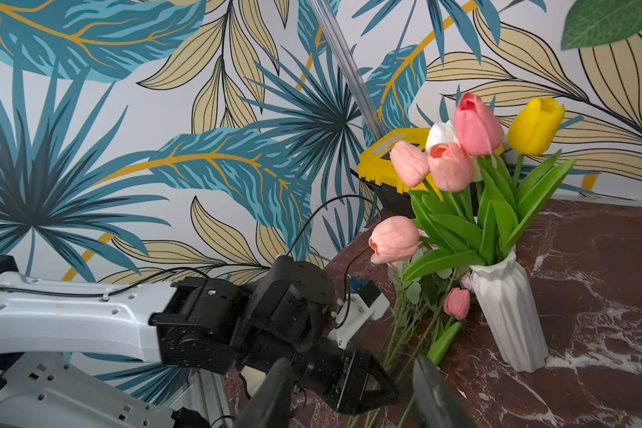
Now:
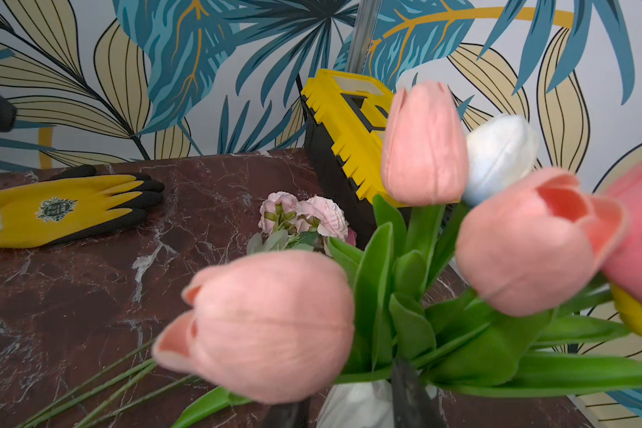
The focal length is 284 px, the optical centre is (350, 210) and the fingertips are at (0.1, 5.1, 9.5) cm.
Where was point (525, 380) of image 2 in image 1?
[519, 210]
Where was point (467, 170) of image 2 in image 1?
[424, 163]
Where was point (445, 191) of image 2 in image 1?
[421, 174]
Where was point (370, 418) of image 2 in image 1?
[498, 294]
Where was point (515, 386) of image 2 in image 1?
[522, 217]
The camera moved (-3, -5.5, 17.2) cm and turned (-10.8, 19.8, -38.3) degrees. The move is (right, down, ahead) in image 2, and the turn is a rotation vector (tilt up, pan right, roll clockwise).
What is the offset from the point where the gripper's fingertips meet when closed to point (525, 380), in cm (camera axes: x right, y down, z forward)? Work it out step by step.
In image 1: (519, 210)
Lens distortion: small, but non-square pixels can throw off triangulation
Estimated depth ≈ 12.6 cm
Right of the camera ≈ 7.8 cm
Down from the camera ≈ 7.1 cm
Offset = (right, down, depth) − fingertips = (7.8, 7.1, 12.6) − (0.1, 5.1, 9.5) = (7.7, 2.0, 3.1) cm
Between the fingers? no
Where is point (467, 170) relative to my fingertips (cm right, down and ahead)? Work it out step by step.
In image 1: (424, 163)
Lens distortion: small
Without the rotation = (424, 163) rotated by (10.8, -19.8, 38.3) degrees = (362, 138)
Shift in x = 362 − 467 = -105 px
Pixels from centre = 362 − 350 = 12 px
Depth = (focal length × move right − pixels from centre × move ahead) / shift = (284 × (-3) − 12 × 17.2) / (-105) = (-852 − 206.4) / (-105) = -1058.4 / (-105) = 10.1 cm
Right of the camera = (x − centre x) × depth / focal length = (467 − 350) × 10.1 / 284 = 4.2 cm
Down from the camera = (y − centre y) × depth / focal length = (170 − 210) × 10.1 / 284 = -1.4 cm
Offset = (right, down, depth) − fingertips = (4.2, -1.4, 10.1) − (0.1, 5.1, 9.5) = (4.1, -6.5, 0.6) cm
Between the fingers? no
